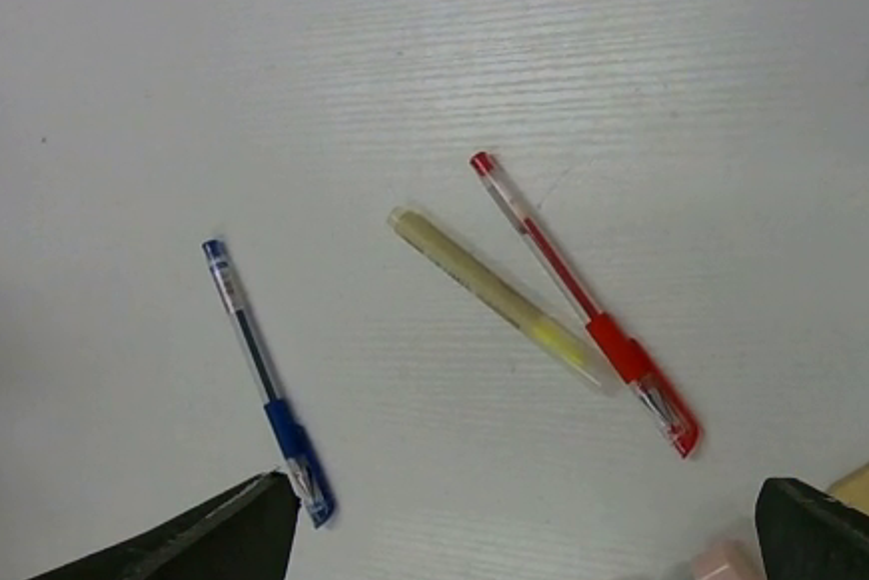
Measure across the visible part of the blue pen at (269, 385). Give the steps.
True size ≈ 14.7 cm
Opposite edges: (210, 240), (325, 521)
Size in the image = √((325 − 210)² + (521 − 240)²) = 304 px
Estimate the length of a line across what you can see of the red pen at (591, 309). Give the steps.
True size ≈ 14.7 cm
Opposite edges: (476, 154), (695, 447)
Size in the image = √((695 − 476)² + (447 − 154)²) = 366 px
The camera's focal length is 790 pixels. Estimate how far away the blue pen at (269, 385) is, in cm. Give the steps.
Depth = focal length × true size / size in the image = 790 × 14.7 / 304 = 38.2 cm
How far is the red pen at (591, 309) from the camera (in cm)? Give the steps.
Depth = focal length × true size / size in the image = 790 × 14.7 / 366 = 31.7 cm
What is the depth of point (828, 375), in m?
0.290
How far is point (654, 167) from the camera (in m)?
0.302
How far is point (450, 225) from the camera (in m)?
0.337
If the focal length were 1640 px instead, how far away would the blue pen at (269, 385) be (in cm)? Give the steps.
Depth = focal length × true size / size in the image = 1640 × 14.7 / 304 = 79.3 cm
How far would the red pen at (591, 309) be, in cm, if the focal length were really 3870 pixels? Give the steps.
Depth = focal length × true size / size in the image = 3870 × 14.7 / 366 = 155.4 cm
